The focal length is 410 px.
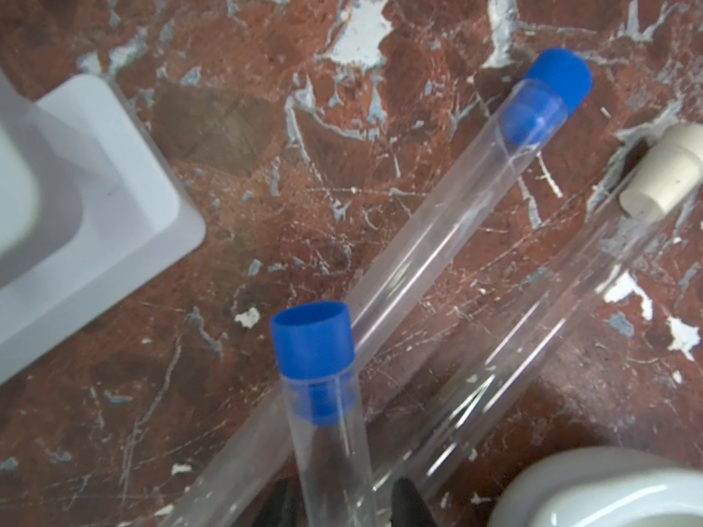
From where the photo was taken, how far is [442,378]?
115 mm

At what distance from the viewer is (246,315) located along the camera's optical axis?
0.109 meters

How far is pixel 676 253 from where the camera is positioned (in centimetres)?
12.2

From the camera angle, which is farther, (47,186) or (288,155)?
(288,155)

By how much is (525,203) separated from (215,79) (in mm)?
91

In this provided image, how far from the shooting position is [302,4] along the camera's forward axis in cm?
11.0

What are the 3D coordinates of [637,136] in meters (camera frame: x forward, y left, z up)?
(0.120, -0.083, 0.034)

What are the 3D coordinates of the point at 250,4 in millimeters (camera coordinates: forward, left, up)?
(109, 27, 64)

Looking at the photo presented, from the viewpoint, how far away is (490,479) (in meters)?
0.117

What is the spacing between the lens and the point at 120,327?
0.106 meters

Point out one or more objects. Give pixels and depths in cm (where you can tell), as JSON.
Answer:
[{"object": "raised tube", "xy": [323, 433]}, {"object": "table", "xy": [143, 413], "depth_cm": 10.7}, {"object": "blue-capped tube", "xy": [442, 227], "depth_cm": 11.4}, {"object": "white-capped tube", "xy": [576, 294], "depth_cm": 11.8}]

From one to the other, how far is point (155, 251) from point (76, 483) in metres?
0.063

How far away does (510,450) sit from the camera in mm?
117

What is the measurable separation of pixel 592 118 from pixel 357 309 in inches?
3.33

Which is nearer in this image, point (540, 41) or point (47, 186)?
point (47, 186)

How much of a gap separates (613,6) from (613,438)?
11.7 cm

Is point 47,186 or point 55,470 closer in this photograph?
point 47,186

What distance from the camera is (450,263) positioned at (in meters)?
0.115
